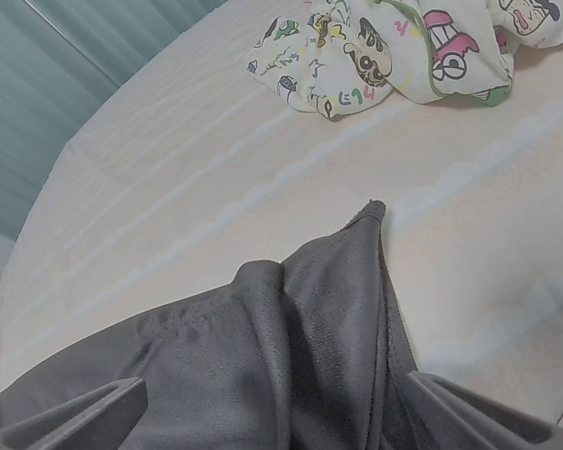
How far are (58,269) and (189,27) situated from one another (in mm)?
1337

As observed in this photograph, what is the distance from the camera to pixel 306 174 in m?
0.199

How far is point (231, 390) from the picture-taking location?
0.123m

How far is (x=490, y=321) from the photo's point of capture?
0.102 meters

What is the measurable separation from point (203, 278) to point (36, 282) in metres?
0.453

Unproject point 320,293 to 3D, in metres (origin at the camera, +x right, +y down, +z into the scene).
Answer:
(0.019, 0.032, 0.131)

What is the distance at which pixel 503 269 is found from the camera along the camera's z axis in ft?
0.357

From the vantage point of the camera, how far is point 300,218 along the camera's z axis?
0.181m

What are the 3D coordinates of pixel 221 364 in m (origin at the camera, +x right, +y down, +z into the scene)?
(-0.030, 0.072, 0.134)

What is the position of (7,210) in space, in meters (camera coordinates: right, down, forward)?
(-2.053, -0.139, 1.590)

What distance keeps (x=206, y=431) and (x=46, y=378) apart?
9.56 inches

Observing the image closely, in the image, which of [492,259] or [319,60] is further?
[319,60]

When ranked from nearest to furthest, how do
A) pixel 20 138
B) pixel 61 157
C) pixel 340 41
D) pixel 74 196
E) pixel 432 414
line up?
pixel 432 414
pixel 340 41
pixel 74 196
pixel 61 157
pixel 20 138

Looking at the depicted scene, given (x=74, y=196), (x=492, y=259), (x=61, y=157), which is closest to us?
(x=492, y=259)

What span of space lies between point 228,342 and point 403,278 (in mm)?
94

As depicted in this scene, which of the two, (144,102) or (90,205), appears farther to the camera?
(144,102)

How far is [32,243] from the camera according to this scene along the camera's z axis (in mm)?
575

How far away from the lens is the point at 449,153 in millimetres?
152

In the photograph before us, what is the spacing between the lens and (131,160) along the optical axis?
1.344ft

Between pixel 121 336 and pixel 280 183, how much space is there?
0.173 metres

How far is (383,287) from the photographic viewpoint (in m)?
0.130

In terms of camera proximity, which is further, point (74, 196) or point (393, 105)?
point (74, 196)

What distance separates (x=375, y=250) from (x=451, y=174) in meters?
0.066
